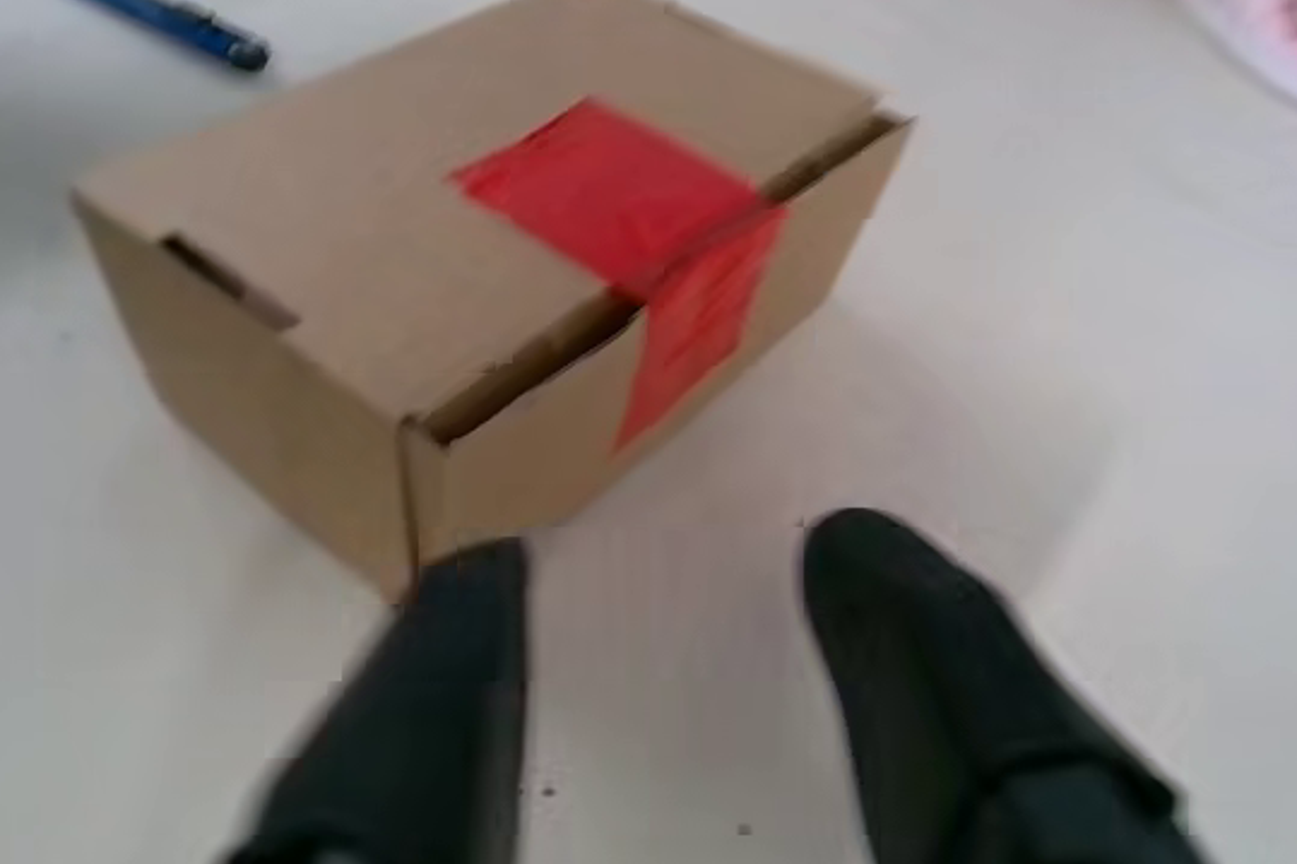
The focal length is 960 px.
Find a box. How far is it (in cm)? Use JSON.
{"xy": [439, 285], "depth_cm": 15.6}
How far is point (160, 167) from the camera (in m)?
0.172
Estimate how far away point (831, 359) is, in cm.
24.2
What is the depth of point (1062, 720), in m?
0.064
